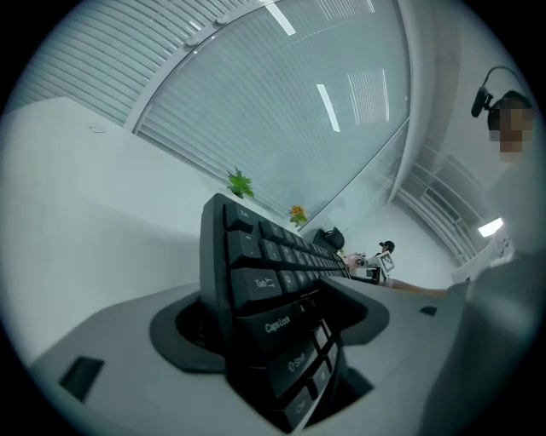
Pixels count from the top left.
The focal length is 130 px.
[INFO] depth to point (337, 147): 60.9 centimeters
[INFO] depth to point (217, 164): 41.5 centimeters
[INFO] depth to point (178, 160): 33.1 centimeters
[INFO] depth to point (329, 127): 50.5 centimeters
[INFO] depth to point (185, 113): 25.9 centimeters
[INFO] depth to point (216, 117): 30.9 centimeters
